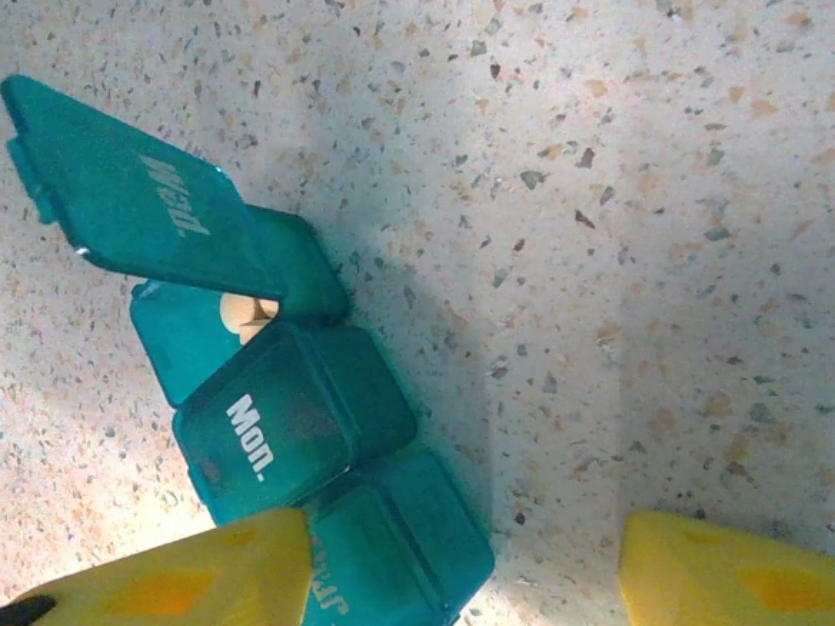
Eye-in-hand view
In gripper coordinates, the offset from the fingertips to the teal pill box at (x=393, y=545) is 1.2 centimeters left, 0.0 centimeters down and 0.2 centimeters back.
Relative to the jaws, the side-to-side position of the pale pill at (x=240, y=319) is 4.5 centimeters left.
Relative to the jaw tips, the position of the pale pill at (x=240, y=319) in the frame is higher.
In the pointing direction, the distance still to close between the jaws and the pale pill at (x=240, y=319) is 3.3 centimeters.
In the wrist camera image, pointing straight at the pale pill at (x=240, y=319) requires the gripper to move up.
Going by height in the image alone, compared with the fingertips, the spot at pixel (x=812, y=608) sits lower.
